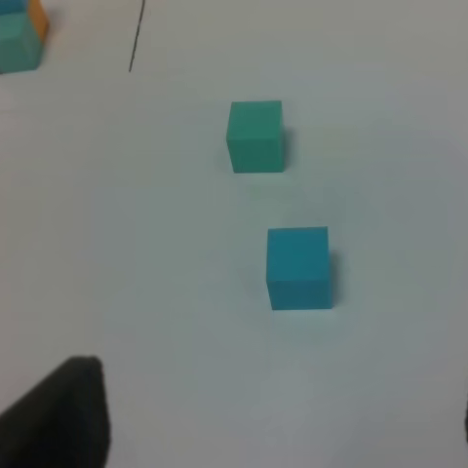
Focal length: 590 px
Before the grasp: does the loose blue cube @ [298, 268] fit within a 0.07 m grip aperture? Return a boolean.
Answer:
True
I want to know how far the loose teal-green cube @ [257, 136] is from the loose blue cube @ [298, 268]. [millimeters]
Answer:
119
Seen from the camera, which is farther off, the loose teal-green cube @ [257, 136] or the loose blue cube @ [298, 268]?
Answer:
loose teal-green cube
